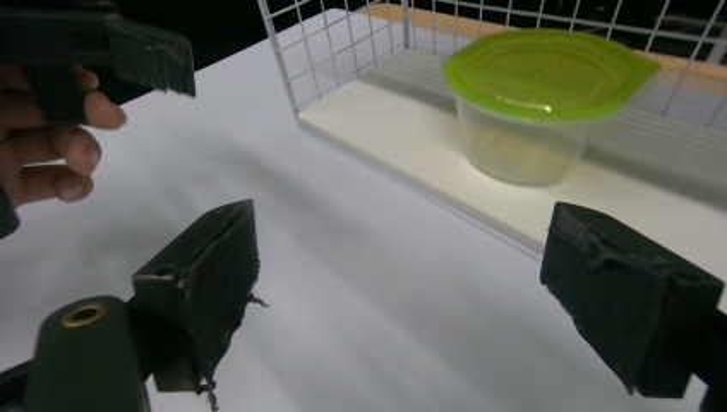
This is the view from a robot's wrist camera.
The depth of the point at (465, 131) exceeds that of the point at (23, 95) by 2.5 inches.
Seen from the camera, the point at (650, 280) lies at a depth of 2.5 inches.
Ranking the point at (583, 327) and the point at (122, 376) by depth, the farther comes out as the point at (583, 327).
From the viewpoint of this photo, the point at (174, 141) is 13.9 inches away.
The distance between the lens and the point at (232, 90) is 16.2 inches.
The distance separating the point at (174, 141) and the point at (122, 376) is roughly 13.7 inches.
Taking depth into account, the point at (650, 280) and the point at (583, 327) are 0.9 inches apart.
